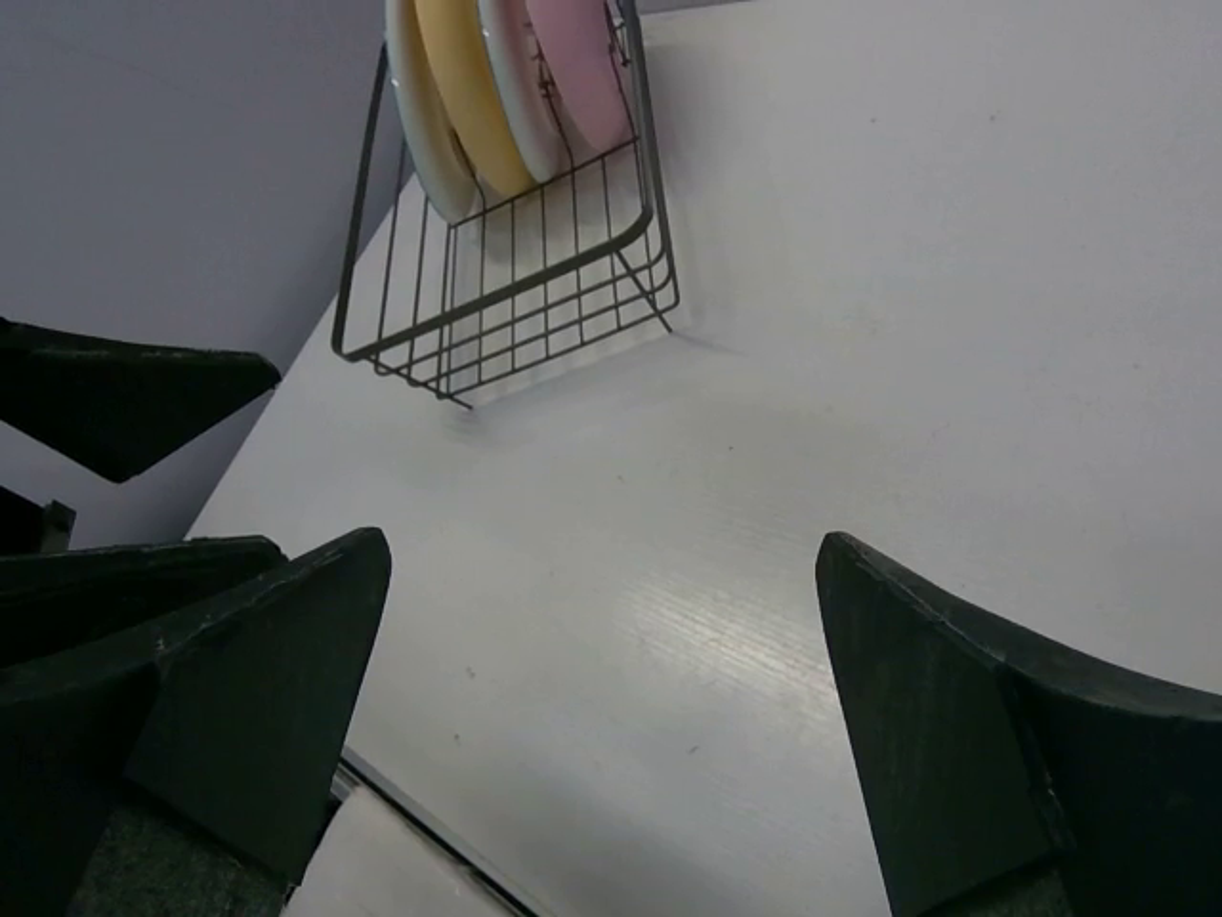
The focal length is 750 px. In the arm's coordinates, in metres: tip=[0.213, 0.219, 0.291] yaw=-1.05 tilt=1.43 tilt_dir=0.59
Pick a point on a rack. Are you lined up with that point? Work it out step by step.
Rack: pixel (558, 268)
Going straight down, the gripper lands at: (894, 755)
Offset right in the picture ~ -0.128 m
Offset up in the picture ~ 0.274 m
Picture right, in the arm's axes = (cos(yaw), sin(yaw)) = (cos(-1.05), sin(-1.05)) = (0.498, -0.867)
Picture up, in the arm's axes = (-sin(yaw), cos(yaw)) = (0.867, 0.498)
Move = offset right * picture right + offset up * picture up = -0.128 * (0.498, -0.867) + 0.274 * (0.867, 0.498) = (0.174, 0.247) m
Goal = tip + move = (0.213, 0.219) + (0.174, 0.247) = (0.387, 0.466) m
Distance to move = sqrt(0.174**2 + 0.247**2) = 0.302 m
Lined up (within 0.02 m)? 0.302 >= 0.02, so no
